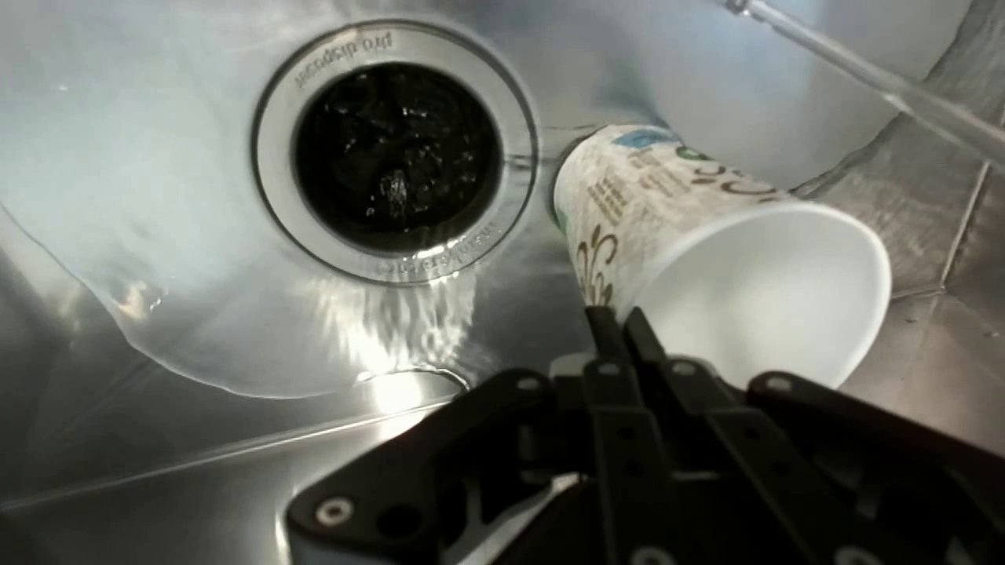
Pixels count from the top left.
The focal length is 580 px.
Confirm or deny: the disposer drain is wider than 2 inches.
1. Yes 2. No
1. Yes

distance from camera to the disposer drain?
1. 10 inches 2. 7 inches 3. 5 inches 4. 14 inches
1. 10 inches

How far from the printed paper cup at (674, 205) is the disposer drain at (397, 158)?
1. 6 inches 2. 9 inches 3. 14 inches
1. 6 inches

